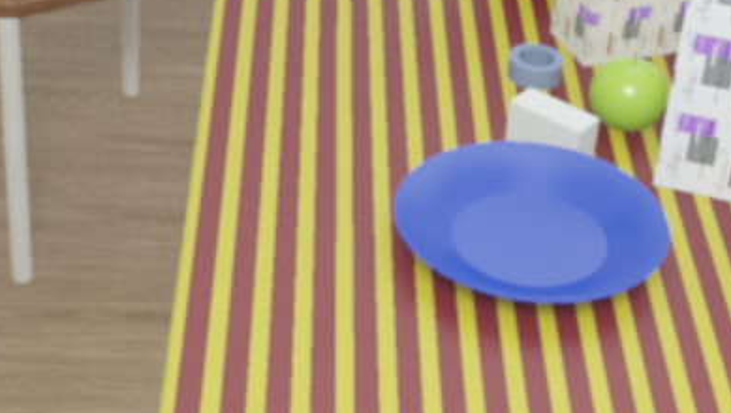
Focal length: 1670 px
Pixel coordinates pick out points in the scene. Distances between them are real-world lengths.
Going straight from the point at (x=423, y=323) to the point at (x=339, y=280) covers 7 centimeters.
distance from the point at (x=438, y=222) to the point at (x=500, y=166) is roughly 9 centimeters
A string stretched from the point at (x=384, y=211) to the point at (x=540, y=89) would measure 24 centimeters.
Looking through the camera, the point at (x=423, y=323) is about 116 centimeters away.
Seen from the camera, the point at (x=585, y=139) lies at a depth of 132 centimeters.
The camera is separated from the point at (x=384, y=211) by 126 centimeters.
